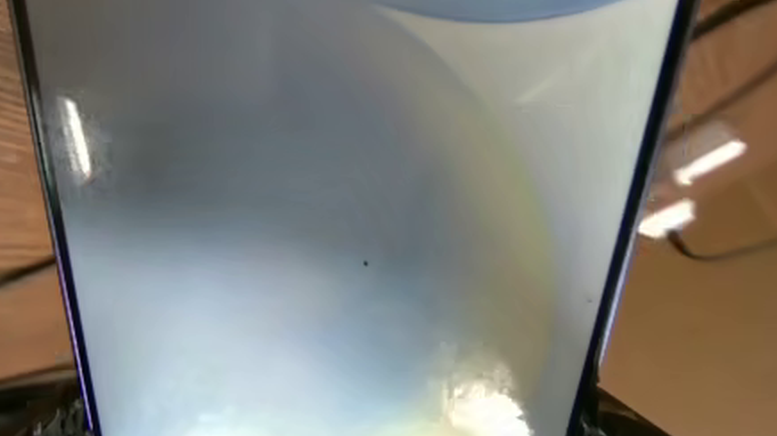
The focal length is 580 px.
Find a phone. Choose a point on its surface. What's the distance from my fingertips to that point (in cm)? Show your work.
Where the fingertips would meet: pixel (336, 412), depth ~ 9.5 cm
Phone: pixel (341, 242), depth ~ 7.7 cm
Ahead = object depth - fingertip depth = 7.7 - 9.5 = -1.8 cm
Right of the fingertips ~ 0.1 cm
Down from the fingertips ~ -2.9 cm
Straight-line distance = sqrt(ahead**2 + right**2 + down**2) = sqrt((-1.8)**2 + 0.1**2 + (-2.9)**2) = 3.4 cm
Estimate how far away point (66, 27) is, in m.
0.067
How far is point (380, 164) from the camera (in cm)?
7.3
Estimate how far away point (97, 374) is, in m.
0.086
